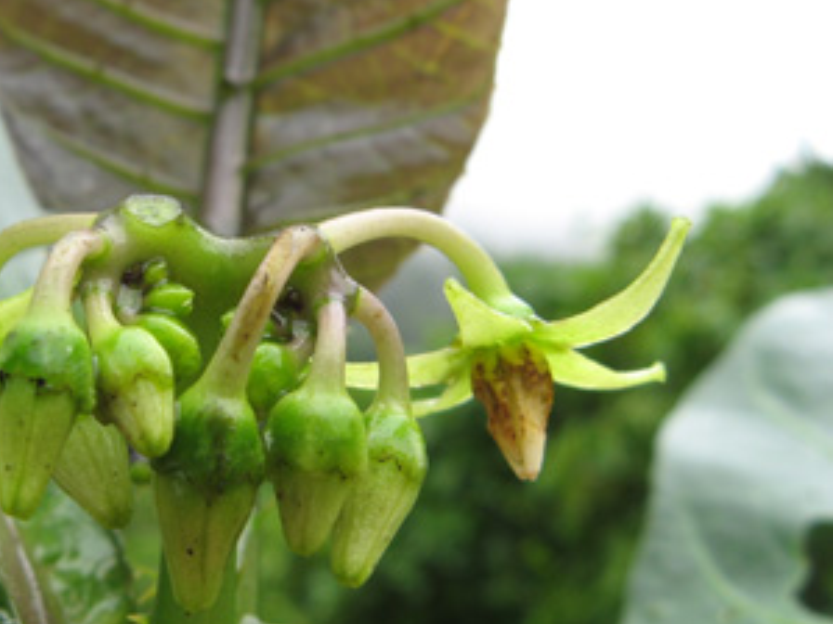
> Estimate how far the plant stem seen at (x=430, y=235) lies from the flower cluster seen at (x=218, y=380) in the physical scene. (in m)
0.024
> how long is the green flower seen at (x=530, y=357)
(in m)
0.027
